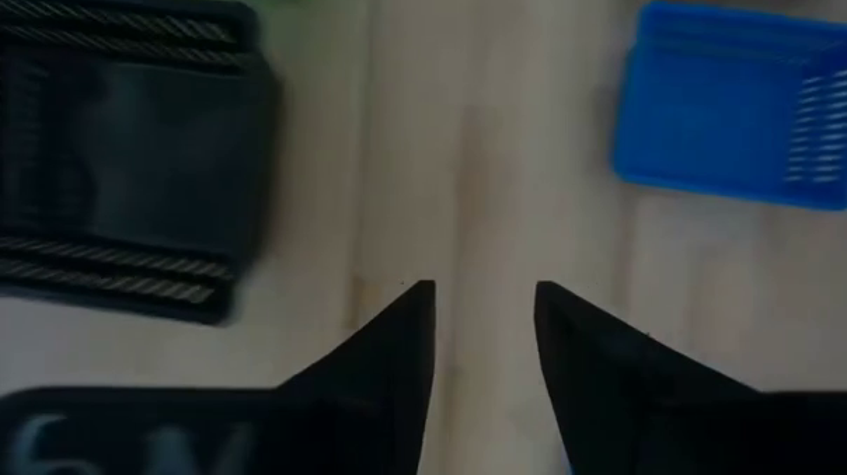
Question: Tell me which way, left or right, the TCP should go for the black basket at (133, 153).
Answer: Left, that's it.

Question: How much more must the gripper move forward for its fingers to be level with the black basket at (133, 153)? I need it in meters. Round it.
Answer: Roughly 0.24m ahead of the tips.

